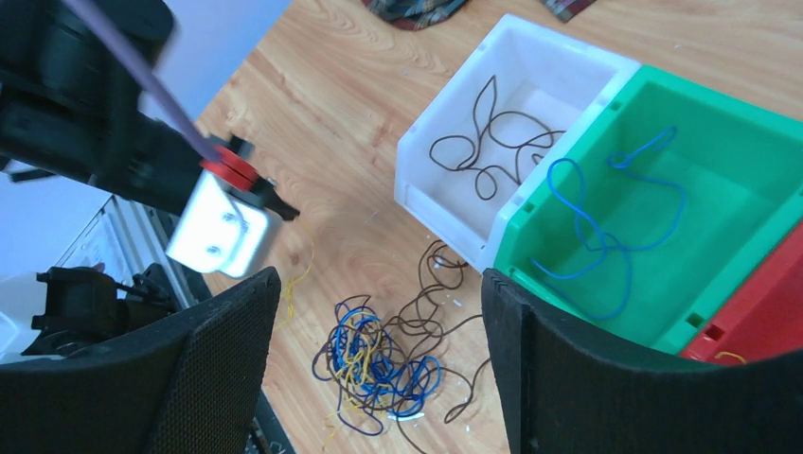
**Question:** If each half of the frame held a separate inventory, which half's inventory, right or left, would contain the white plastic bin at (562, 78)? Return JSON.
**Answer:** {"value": "right"}

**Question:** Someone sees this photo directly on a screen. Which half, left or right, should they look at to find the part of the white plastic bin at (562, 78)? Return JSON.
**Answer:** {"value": "right"}

